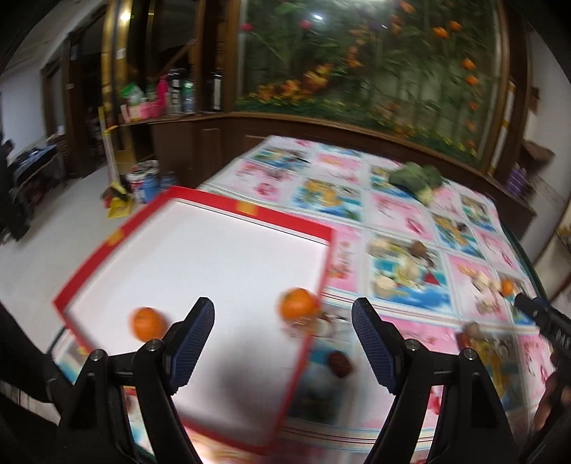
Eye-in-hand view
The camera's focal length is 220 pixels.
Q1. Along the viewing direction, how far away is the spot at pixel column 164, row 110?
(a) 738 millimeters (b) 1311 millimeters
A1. (b)

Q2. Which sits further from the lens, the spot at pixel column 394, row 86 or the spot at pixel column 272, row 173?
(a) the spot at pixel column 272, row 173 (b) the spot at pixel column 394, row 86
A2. (b)

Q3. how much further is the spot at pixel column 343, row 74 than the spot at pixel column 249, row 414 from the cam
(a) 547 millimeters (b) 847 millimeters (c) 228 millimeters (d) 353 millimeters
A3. (b)

